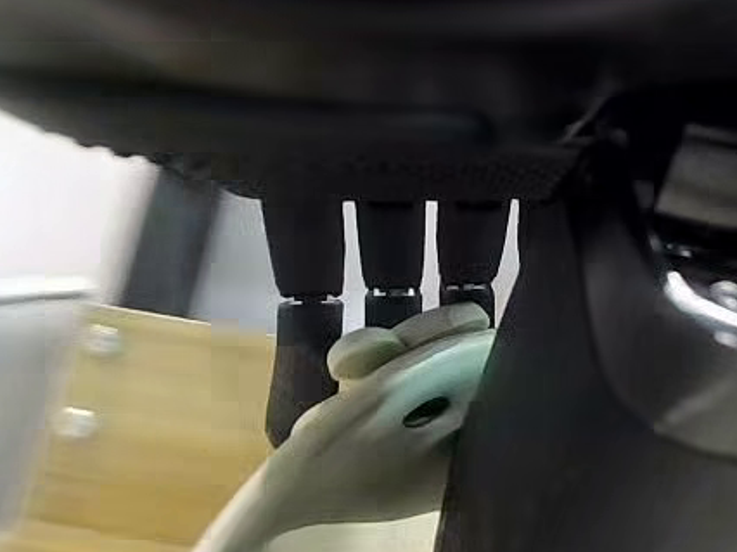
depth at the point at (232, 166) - 69 mm
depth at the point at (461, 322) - 113 mm
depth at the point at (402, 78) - 53 mm
